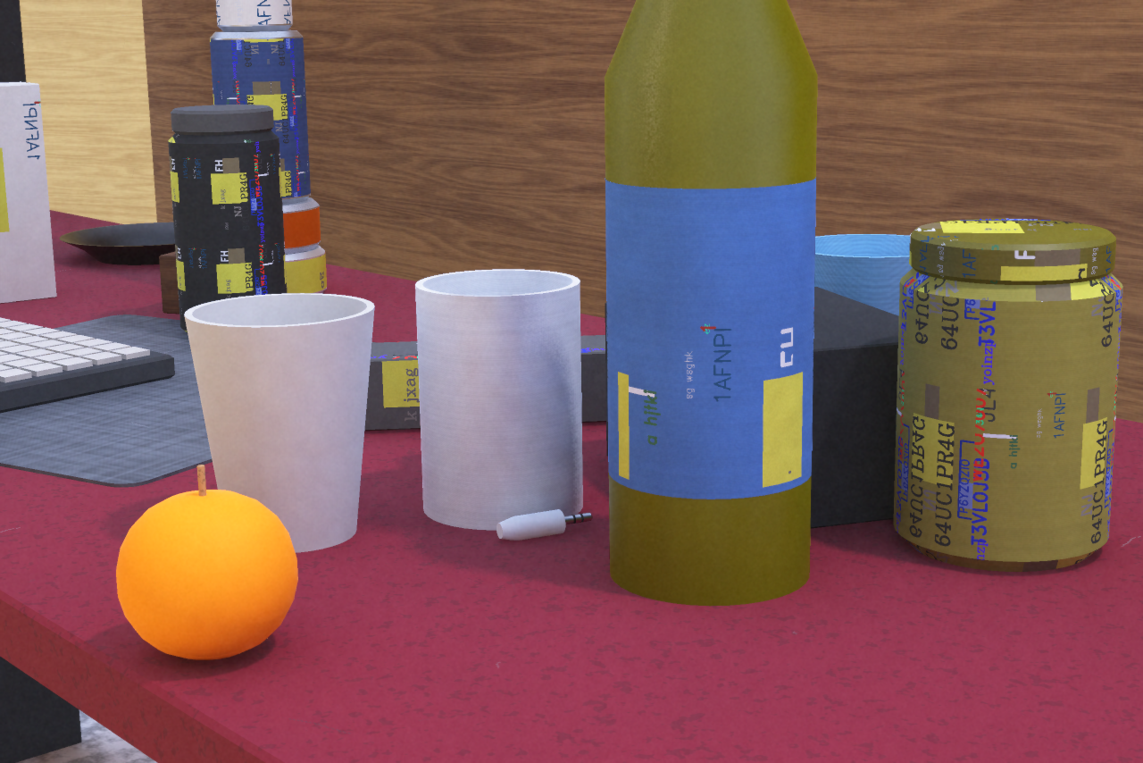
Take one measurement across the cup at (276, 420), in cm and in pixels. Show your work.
Actual size: about 6.3 cm
Opposite edges: (204, 415), (364, 427)
Size in the image = sqrt((364 - 204)^2 + (427 - 415)^2) = 160 px
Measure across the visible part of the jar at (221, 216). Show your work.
Actual size: about 6.9 cm
Opposite edges: (173, 220), (283, 213)
Size in the image = sqrt((283 - 173)^2 + (220 - 213)^2) = 110 px
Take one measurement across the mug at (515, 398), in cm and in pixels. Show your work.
Actual size: about 6.7 cm
Opposite edges: (420, 402), (581, 396)
Size in the image = sqrt((581 - 420)^2 + (402 - 396)^2) = 161 px
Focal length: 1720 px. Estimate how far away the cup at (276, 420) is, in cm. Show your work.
Distance from the camera = focal length * actual size / size in the image = 1720 * 6.3 / 160 = 67.7 cm
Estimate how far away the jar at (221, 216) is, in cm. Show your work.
Distance from the camera = focal length * actual size / size in the image = 1720 * 6.9 / 110 = 107.9 cm
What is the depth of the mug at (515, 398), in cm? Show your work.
Distance from the camera = focal length * actual size / size in the image = 1720 * 6.7 / 161 = 71.6 cm
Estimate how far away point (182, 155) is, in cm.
107.5
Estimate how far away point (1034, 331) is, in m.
0.623
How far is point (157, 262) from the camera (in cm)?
143.1
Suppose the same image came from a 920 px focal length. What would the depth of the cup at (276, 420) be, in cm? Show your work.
Distance from the camera = focal length * actual size / size in the image = 920 * 6.3 / 160 = 36.2 cm
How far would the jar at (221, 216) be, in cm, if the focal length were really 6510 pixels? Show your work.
Distance from the camera = focal length * actual size / size in the image = 6510 * 6.9 / 110 = 408.4 cm
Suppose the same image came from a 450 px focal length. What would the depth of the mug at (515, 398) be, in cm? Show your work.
Distance from the camera = focal length * actual size / size in the image = 450 * 6.7 / 161 = 18.7 cm
